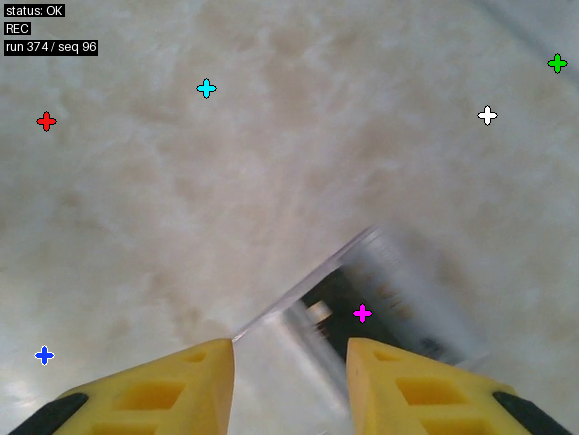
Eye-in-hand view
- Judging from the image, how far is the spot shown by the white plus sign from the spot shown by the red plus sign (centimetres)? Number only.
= 39.6
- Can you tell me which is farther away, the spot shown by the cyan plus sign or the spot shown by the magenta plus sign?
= spot shown by the cyan plus sign
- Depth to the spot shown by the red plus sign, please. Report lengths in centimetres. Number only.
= 29.3
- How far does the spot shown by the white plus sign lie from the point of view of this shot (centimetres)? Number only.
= 33.9
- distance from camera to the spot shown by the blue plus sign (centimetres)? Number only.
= 23.8
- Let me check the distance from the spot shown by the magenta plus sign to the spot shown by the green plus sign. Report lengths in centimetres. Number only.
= 36.4
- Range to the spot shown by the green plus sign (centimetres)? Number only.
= 37.2
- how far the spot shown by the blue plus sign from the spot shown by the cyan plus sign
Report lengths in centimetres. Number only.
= 24.3
